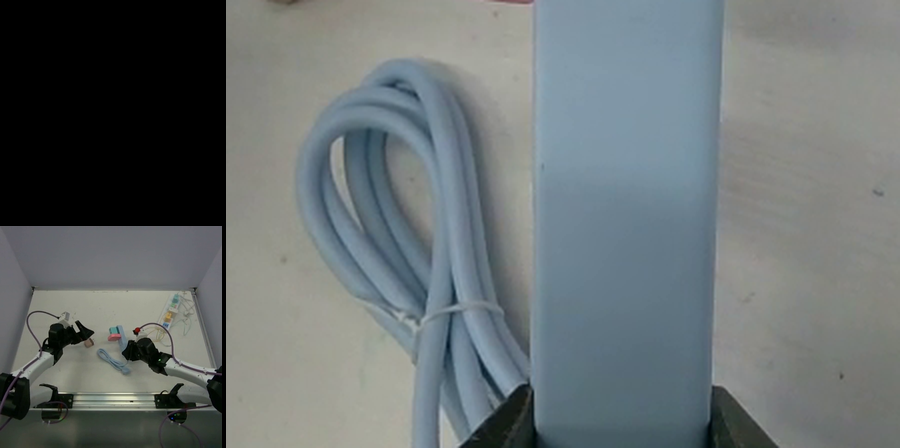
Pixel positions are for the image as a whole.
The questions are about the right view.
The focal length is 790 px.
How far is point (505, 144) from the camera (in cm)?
24.8
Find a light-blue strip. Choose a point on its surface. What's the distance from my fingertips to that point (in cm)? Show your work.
Where the fingertips would meet: pixel (624, 405), depth ≈ 14.9 cm
Light-blue strip: pixel (632, 119), depth ≈ 11.1 cm
Ahead = object depth − fingertip depth = 11.1 − 14.9 = -3.8 cm
Right of the fingertips ≈ 0.2 cm
Down from the fingertips ≈ -4.5 cm
Total distance = √(ahead² + right² + down²) = √((-3.8)² + 0.2² + (-4.5)²) = 5.9 cm
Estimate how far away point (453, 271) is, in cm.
22.4
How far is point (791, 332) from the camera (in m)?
0.211
